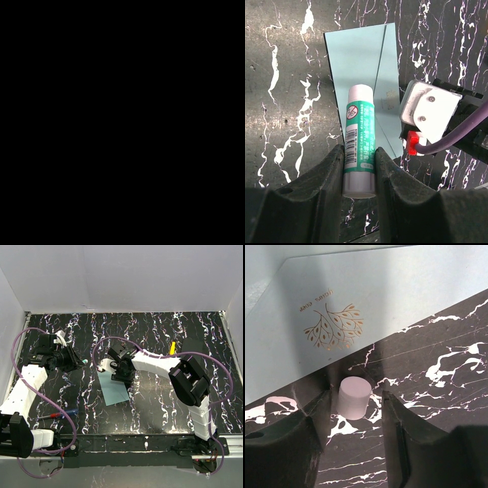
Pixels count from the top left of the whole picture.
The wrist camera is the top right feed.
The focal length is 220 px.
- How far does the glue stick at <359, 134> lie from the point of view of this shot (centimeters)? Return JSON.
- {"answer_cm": 13.3}
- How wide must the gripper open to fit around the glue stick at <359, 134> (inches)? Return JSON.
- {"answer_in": 0.7}
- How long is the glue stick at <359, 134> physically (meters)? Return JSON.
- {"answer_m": 0.074}
